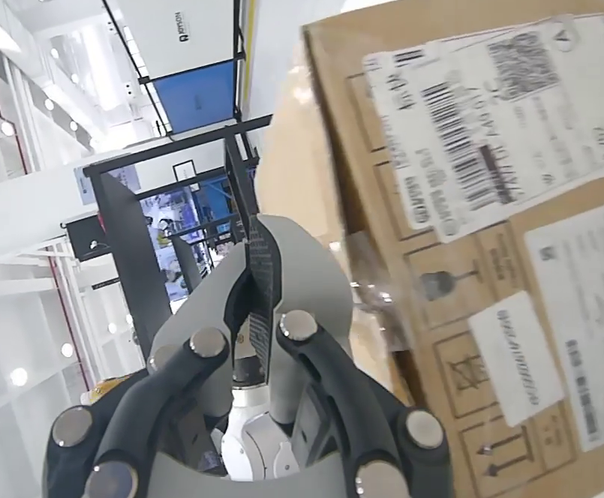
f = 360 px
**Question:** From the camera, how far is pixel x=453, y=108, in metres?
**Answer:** ~0.146 m

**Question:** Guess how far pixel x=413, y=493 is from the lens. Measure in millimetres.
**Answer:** ~66 mm

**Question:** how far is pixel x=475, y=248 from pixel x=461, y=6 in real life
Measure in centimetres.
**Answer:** ~10.2 cm

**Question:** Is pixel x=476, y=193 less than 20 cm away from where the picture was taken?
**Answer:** yes

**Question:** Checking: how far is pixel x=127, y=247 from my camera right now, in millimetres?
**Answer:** ~838 mm

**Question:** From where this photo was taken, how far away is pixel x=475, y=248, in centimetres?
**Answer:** ~14.6 cm

